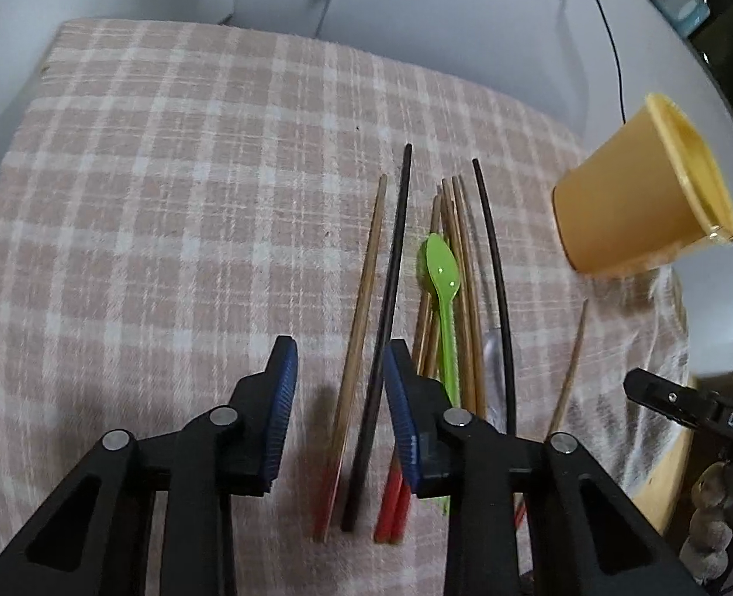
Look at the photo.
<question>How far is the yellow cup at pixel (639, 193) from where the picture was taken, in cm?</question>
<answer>About 18.7 cm.</answer>
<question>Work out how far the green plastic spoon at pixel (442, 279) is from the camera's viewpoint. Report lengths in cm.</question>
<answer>The green plastic spoon at pixel (442, 279) sits about 20.8 cm away.</answer>
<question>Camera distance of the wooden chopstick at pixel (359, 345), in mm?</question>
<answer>About 192 mm from the camera.</answer>
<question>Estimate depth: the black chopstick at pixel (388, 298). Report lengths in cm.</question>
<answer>Around 20.3 cm.</answer>
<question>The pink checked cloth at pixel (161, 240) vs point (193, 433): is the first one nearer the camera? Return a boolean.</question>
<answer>false</answer>
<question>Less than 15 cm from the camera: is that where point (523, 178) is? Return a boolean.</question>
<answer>false</answer>
